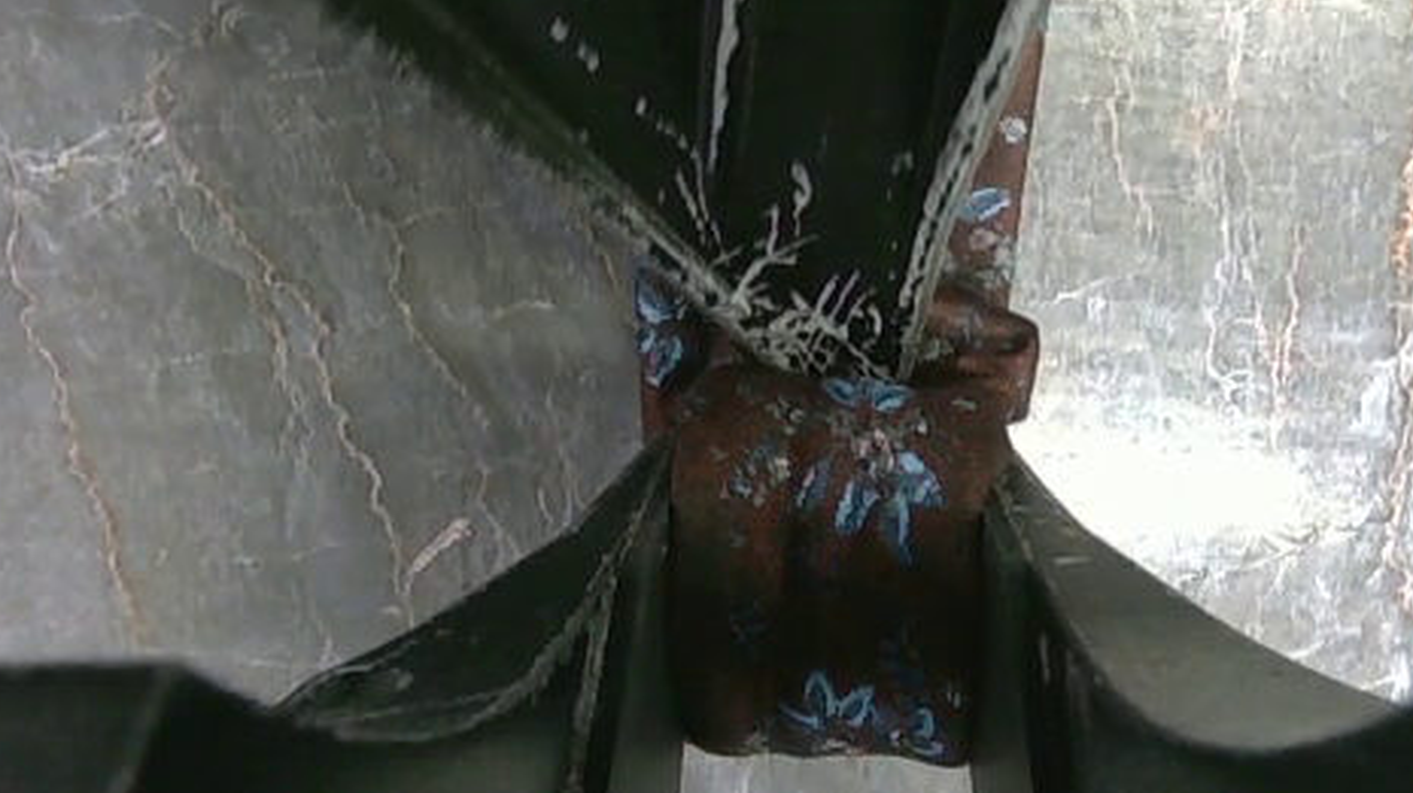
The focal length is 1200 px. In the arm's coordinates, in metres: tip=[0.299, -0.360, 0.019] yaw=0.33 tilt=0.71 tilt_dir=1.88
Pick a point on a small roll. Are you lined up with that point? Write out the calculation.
Small roll: at (834, 578)
Spot straight below the gripper: (830, 457)
Gap right in the image ≈ 0.001 m
Gap up in the image ≈ -0.003 m
Image right, in the arm's axes = (cos(yaw), sin(yaw)) = (cos(0.33), sin(0.33)) = (0.946, 0.324)
Image up, in the arm's axes = (-sin(yaw), cos(yaw)) = (-0.324, 0.946)
Move = gap right × image right + gap up × image up = 0.001 × (0.946, 0.324) + (-0.003) × (-0.324, 0.946) = (0.002, -0.003) m
New position = tip + move = (0.299, -0.360) + (0.002, -0.003) = (0.301, -0.363) m
Distance to move = √(0.002² + (-0.003)²) = 0.004 m
Lined up (within 0.02 m)? 0.004 < 0.02, so yes
